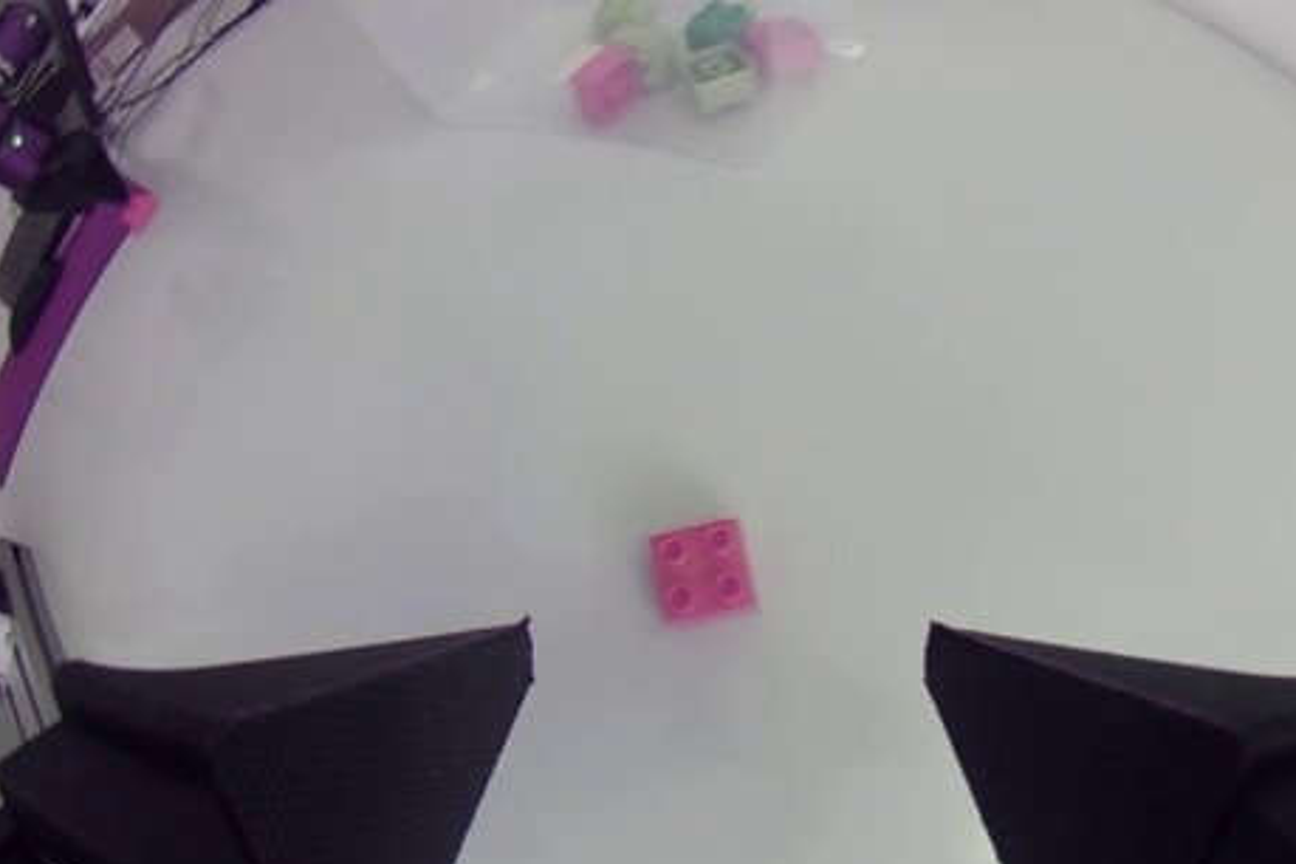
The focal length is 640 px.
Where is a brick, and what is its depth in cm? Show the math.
Position in the image: (704, 568)
Edges: (656, 581), (748, 563)
Apparent size = √((748 − 656)² + (581 − 563)²) = 94 px
Actual size ≈ 3.1 cm
Depth = focal length × actual size / apparent size = 640 × 3.1 / 94 = 21.1 cm
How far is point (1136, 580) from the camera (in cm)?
21.3
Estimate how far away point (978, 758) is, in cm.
8.6
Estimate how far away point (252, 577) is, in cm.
24.9
